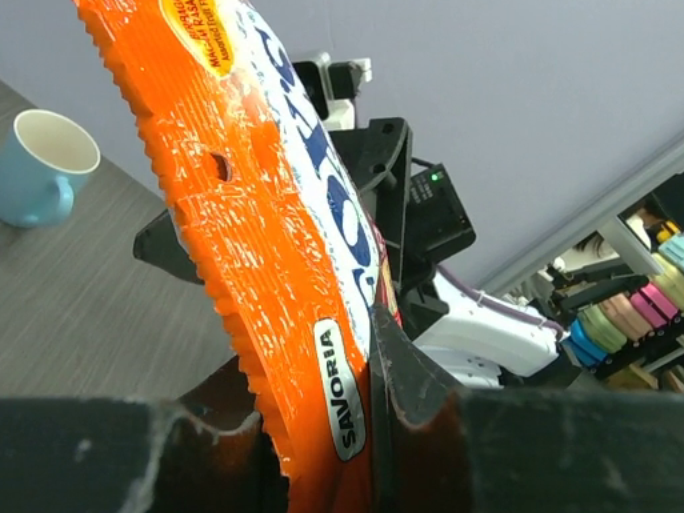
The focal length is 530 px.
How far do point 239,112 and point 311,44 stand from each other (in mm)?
613

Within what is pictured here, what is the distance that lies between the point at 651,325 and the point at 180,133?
495.4 cm

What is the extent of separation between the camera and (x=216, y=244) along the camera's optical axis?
0.246 ft

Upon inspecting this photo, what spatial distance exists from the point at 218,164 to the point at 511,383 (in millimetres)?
562

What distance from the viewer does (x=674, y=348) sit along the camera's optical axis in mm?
4528

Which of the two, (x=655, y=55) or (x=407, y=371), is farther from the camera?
(x=655, y=55)

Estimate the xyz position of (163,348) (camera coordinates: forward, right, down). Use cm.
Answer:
(57.3, -19.5, 10.0)

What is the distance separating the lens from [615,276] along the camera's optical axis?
4.339 ft

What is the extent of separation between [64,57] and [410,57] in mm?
447

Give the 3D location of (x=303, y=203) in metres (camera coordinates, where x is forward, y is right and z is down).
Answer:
(0.093, -0.007, -0.009)

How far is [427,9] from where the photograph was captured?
0.622 metres

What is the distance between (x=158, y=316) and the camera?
0.597 m

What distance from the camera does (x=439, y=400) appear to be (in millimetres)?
78

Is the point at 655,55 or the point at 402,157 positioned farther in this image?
the point at 655,55

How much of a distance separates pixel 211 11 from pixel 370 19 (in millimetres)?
597

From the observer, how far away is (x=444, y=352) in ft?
1.754

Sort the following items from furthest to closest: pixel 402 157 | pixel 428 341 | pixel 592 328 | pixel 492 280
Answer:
1. pixel 592 328
2. pixel 492 280
3. pixel 428 341
4. pixel 402 157

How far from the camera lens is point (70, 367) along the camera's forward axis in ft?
1.591

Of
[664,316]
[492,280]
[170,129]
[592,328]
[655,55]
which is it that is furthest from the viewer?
[592,328]

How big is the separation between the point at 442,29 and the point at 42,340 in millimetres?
556

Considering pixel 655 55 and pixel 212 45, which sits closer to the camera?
pixel 212 45

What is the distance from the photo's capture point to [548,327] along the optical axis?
557mm

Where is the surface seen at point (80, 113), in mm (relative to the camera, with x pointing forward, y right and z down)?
(710, -358, -196)
